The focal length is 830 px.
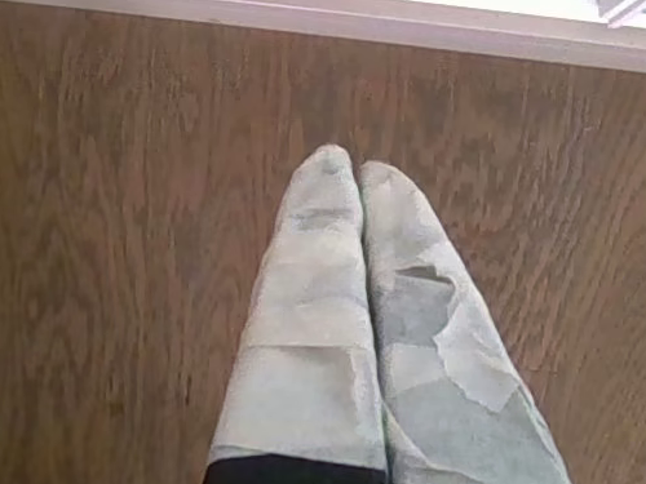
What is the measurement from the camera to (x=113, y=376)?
596mm

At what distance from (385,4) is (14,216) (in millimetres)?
301

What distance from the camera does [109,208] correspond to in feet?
1.95

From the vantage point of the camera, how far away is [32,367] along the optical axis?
590 mm

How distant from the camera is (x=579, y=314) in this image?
24.81 inches

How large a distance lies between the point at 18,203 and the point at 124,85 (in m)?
0.12

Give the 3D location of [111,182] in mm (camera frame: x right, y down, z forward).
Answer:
(-154, -44, 594)

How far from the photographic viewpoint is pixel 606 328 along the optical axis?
63.3 cm

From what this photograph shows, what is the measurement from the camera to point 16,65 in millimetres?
587

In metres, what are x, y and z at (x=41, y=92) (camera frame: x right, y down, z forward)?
(-0.205, -0.110, 0.589)

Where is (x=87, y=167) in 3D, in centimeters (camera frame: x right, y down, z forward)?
(-17.2, -5.5, 59.2)

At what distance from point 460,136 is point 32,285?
33.1 centimetres

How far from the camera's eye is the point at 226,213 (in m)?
0.60

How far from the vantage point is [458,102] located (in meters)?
0.62

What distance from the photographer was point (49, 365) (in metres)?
0.59

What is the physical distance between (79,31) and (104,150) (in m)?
0.09

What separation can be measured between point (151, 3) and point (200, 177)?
0.13 meters

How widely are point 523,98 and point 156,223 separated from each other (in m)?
0.28
